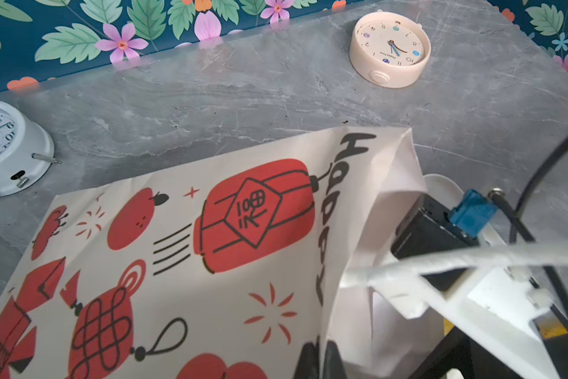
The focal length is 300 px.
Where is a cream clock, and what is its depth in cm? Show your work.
Location: (389, 51)
Opposite edges: (352, 39), (426, 61)
Apparent size = √((426 − 352)² + (61 − 39)²) = 77 px
Actual size ≈ 12.1 cm
Distance from the camera = focal length × actual size / apparent size = 300 × 12.1 / 77 = 47.1 cm
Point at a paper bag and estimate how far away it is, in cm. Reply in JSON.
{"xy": [162, 306], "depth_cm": 15.7}
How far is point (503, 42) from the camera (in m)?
0.577
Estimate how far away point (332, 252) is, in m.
0.114
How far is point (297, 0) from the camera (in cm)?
53.0
